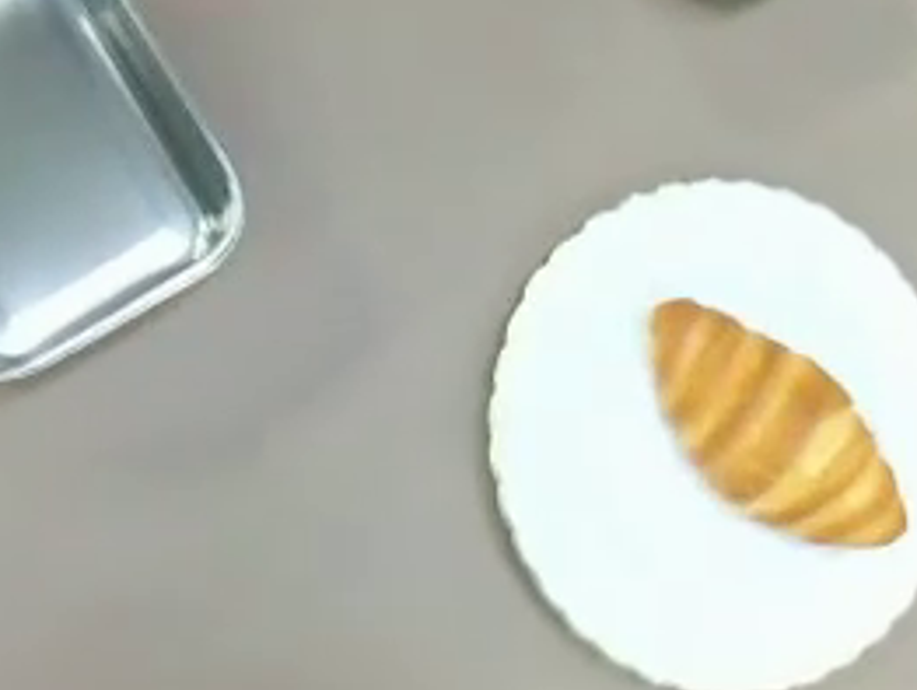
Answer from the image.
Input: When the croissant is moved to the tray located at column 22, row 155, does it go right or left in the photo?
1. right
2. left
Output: 2
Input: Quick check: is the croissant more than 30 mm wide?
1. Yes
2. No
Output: 1
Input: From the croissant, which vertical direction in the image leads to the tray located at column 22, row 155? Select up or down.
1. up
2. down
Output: 1
